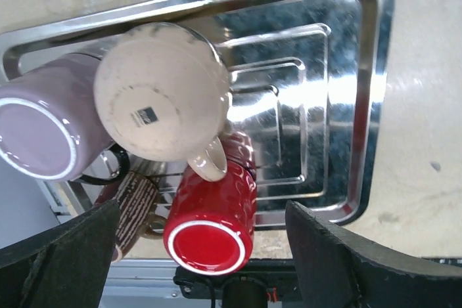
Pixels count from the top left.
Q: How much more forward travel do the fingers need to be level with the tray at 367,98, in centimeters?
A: 12.3 cm forward.
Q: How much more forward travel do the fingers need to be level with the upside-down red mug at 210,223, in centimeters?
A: 3.6 cm forward.
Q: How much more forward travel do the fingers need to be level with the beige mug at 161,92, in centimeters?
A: 6.5 cm forward.
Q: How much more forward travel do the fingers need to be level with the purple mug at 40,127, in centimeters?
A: 7.1 cm forward.
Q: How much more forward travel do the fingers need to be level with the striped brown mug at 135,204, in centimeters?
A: 8.2 cm forward.
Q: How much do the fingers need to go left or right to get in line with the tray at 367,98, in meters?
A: 0.141 m right.
